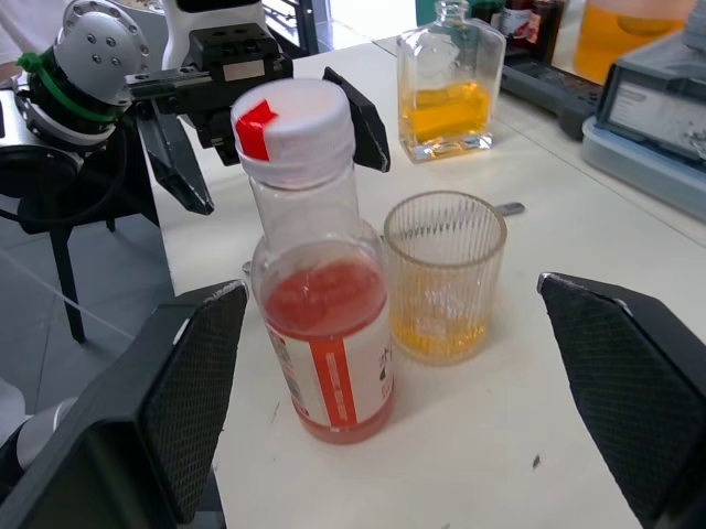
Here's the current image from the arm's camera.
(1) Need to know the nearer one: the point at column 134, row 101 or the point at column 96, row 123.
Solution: point at column 134, row 101
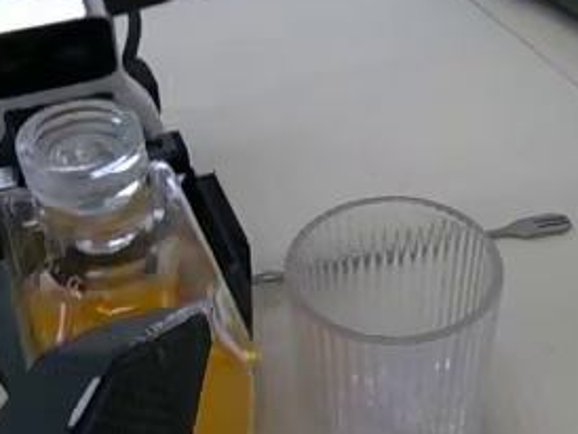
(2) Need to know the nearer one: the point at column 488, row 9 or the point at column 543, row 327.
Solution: point at column 543, row 327
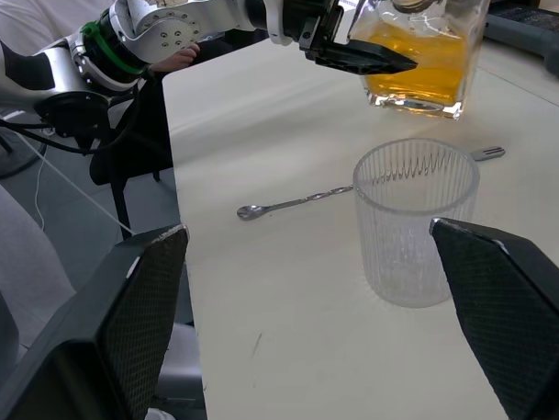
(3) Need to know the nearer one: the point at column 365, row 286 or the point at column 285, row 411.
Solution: point at column 285, row 411
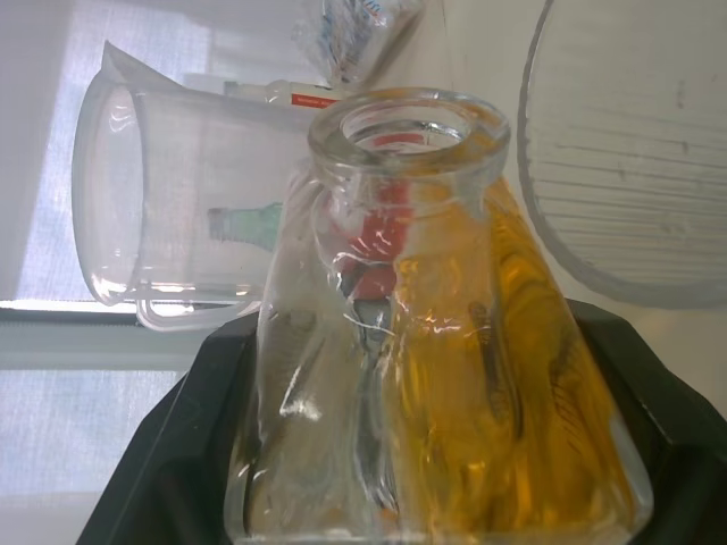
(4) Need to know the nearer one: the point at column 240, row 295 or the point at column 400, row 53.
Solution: point at column 240, row 295
